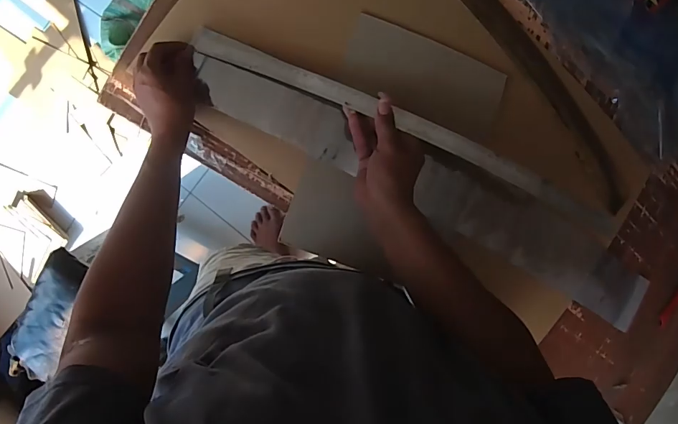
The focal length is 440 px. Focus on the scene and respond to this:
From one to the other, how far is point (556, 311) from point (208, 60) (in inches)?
26.02

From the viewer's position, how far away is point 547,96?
61.5cm

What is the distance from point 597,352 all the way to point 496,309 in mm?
410

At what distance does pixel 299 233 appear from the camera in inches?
23.13

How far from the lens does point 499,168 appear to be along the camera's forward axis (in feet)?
1.716

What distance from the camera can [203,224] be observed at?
1.466 meters

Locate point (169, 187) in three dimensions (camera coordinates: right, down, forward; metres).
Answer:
(-0.193, -0.030, 0.477)

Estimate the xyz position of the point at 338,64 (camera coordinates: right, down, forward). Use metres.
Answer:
(0.004, -0.196, 0.570)

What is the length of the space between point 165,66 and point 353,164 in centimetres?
27.7

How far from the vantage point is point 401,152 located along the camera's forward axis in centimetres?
52.2

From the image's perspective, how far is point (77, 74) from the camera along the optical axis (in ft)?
4.519

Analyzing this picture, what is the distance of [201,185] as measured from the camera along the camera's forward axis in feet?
4.850

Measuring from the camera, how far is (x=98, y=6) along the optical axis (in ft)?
4.415

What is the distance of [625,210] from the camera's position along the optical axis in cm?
64.7

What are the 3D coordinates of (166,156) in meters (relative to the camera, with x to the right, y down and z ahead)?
(-0.197, -0.065, 0.478)

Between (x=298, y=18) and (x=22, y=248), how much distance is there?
1.431 m

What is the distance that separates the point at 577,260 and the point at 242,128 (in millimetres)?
560
